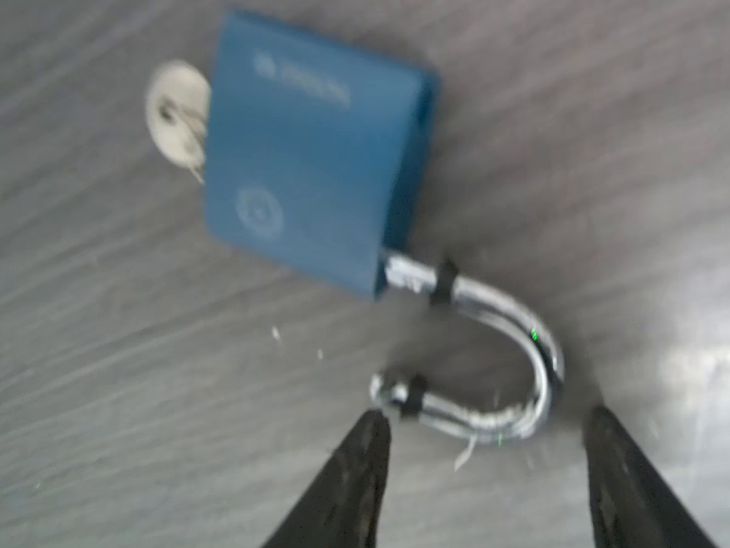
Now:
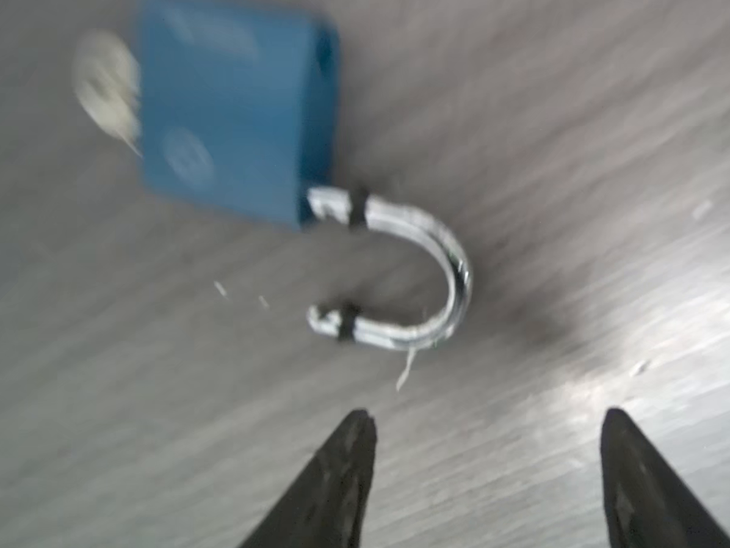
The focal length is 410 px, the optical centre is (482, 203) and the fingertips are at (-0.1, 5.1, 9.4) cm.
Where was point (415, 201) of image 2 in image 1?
[507, 284]
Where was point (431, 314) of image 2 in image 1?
[506, 403]
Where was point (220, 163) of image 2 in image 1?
[294, 221]
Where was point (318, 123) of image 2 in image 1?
[406, 187]
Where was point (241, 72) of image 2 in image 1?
[329, 126]
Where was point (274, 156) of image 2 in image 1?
[357, 223]
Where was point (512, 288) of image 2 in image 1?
[604, 387]
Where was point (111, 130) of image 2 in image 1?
[176, 160]
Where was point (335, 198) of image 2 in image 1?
[418, 272]
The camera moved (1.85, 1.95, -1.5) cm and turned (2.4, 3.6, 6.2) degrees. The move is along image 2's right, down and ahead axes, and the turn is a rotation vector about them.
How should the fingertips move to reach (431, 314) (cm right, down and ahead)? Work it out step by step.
In image 1: (506, 403)
Lens distortion: small
With the camera's turn undone = (506, 403) rotated by (-2.4, -3.6, -6.2) degrees = (503, 421)
Shift in y = 421 - 314 = 107 px
Pixels from centre = 421 - 203 = 218 px
Depth = (focal length · move down - pixels from centre · move ahead) / shift = (410 · 1.95 - 218 · (-1.5)) / 107 = (799.5 - (-327)) / 107 = 1126.5 / 107 = 10.5 cm
Right of the camera ≈ -1.3 cm
Down from the camera ≈ 2.7 cm
Offset = (right, down, depth) - fingertips = (-1.3, 2.7, 10.5) - (-0.1, 5.1, 9.4) = (-1.2, -2.4, 1.1) cm
Between the fingers? no
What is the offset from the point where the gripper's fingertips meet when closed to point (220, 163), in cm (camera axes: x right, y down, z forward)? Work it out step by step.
In image 1: (294, 221)
Lens distortion: small
With the camera's turn undone = (294, 221) rotated by (-2.4, -3.6, -6.2) degrees = (265, 261)
Shift in y = 261 - 163 = 98 px
Pixels from centre = 261 - 203 = 58 px
Depth = (focal length · move down - pixels from centre · move ahead) / shift = (410 · 1.95 - 58 · (-1.5)) / 98 = (799.5 - (-87)) / 98 = 886.5 / 98 = 9.0 cm
Right of the camera = (x - centre x) · depth / focal length = (220 - 482) · 9.0 / 410 = -5.8 cm
Down from the camera = (y - centre y) · depth / focal length = (163 - 203) · 9.0 / 410 = -0.9 cm
Offset = (right, down, depth) - fingertips = (-5.8, -0.9, 9.0) - (-0.1, 5.1, 9.4) = (-5.7, -6.0, -0.4) cm
Between the fingers? no
